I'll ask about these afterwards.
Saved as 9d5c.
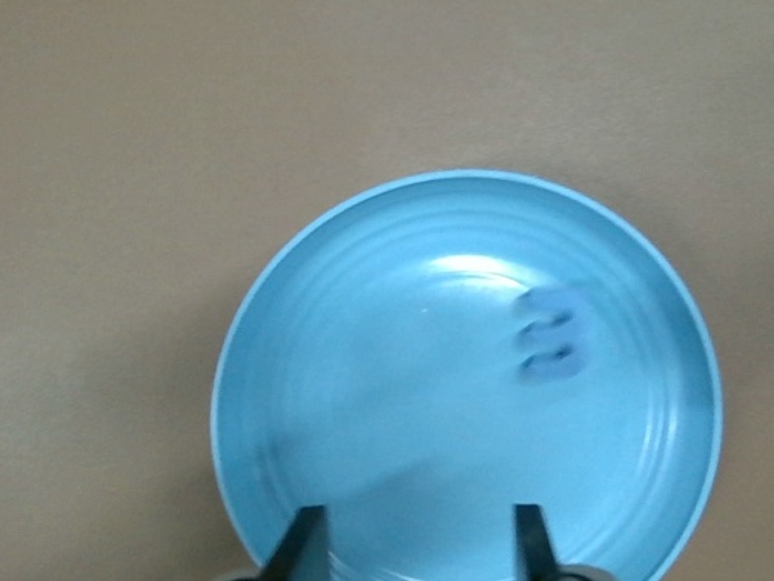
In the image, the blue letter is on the right.
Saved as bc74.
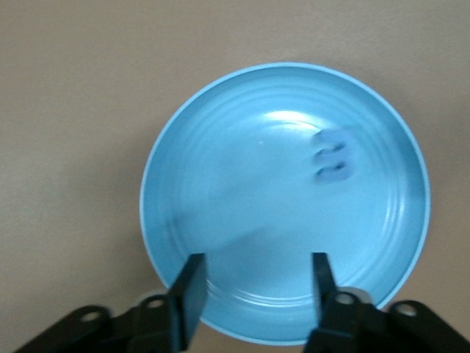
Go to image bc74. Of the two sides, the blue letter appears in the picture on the right.
